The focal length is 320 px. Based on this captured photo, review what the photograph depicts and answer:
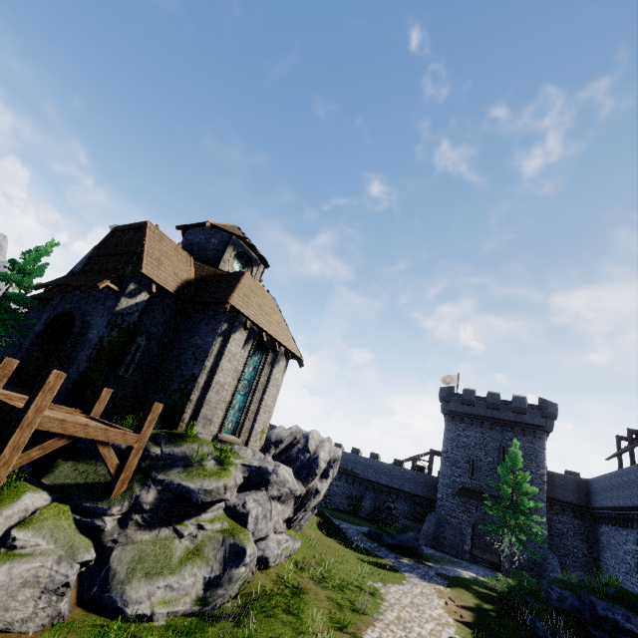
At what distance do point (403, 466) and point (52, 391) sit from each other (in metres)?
45.6

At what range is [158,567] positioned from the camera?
29.1 feet

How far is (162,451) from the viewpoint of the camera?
10.8 m

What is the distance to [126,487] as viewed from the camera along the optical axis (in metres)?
9.46

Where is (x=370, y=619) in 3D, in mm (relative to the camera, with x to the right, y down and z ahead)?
(1925, 11269, 11961)

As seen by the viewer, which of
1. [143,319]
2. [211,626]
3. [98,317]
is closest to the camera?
[211,626]

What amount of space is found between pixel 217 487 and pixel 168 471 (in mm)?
1659

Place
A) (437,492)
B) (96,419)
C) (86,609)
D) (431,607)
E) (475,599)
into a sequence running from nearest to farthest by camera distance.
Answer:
1. (86,609)
2. (96,419)
3. (431,607)
4. (475,599)
5. (437,492)

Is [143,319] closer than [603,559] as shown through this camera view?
Yes

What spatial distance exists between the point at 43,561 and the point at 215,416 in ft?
24.9

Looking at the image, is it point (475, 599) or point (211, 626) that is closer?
point (211, 626)

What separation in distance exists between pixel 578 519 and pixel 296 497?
109ft

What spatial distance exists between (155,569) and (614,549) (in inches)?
1385

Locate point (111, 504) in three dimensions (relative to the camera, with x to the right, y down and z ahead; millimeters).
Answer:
(-5818, 5204, 8930)

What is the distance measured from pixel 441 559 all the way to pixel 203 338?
28.3 metres

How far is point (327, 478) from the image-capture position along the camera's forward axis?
18.6 metres

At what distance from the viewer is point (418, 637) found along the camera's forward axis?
38.6 feet

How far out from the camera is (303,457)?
1798 centimetres

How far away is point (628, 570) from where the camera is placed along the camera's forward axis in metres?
23.0

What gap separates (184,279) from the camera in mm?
16609

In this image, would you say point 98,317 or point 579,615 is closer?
point 98,317

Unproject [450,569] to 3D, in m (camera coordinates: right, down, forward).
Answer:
(9.87, 18.87, 24.02)

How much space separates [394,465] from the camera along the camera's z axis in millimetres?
41281
